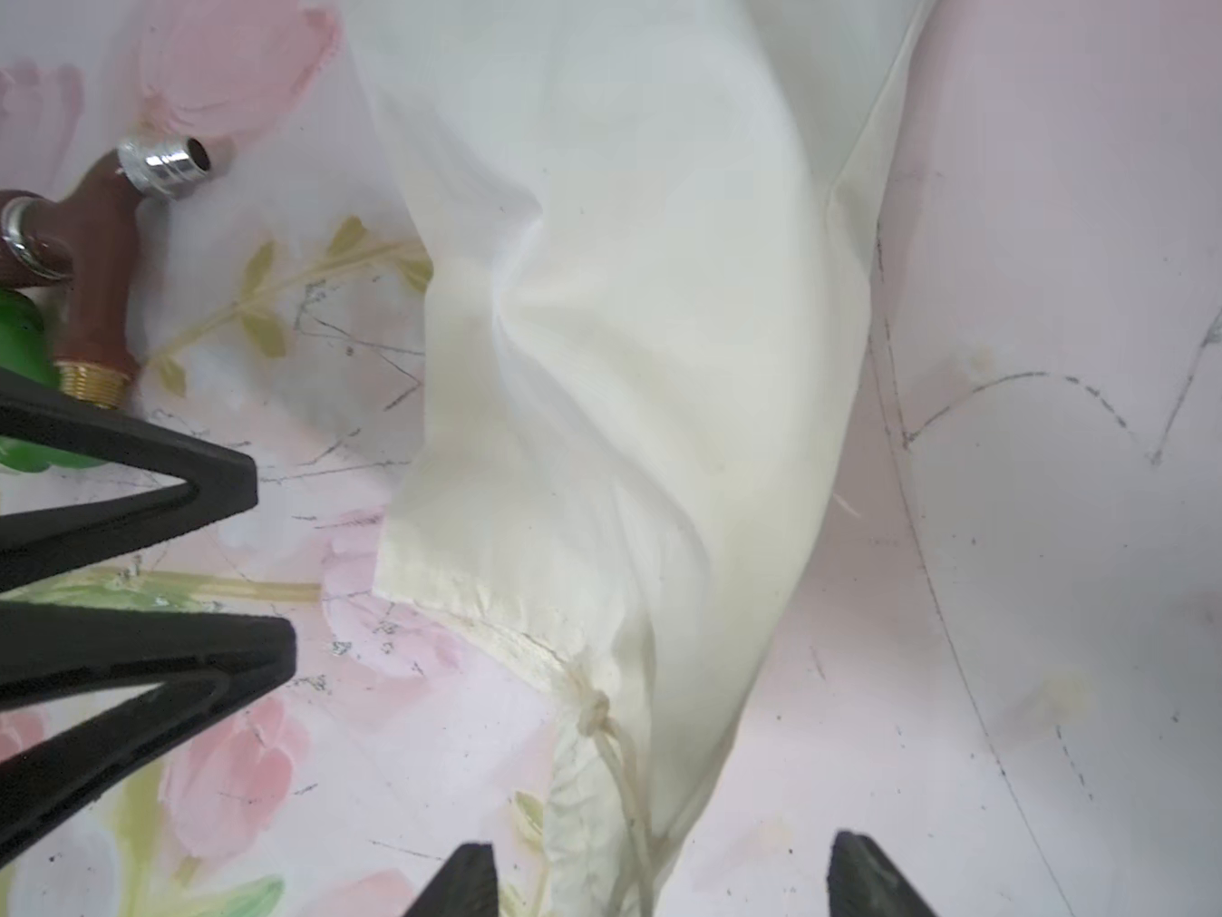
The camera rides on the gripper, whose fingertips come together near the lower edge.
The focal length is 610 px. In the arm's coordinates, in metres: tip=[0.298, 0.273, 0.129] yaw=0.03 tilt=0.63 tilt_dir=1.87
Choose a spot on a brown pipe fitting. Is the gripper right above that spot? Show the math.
Brown pipe fitting: at (23, 239)
Where the gripper would land: (725, 739)
Offset right in the image ≈ -0.296 m
Offset up in the image ≈ 0.184 m
Image right, in the arm's axes = (cos(yaw), sin(yaw)) = (cos(0.03), sin(0.03)) = (1.000, 0.030)
Image up, in the arm's axes = (-sin(yaw), cos(yaw)) = (-0.030, 1.000)
Move = offset right · image right + offset up · image up = -0.296 · (1.000, 0.030) + 0.184 · (-0.030, 1.000) = (-0.302, 0.175) m
Goal = tip + move = (0.298, 0.273) + (-0.302, 0.175) = (-0.004, 0.448) m
Distance to move = √((-0.302)² + 0.175²) = 0.349 m
Lined up (within 0.02 m)? 0.349 ≥ 0.02, so no
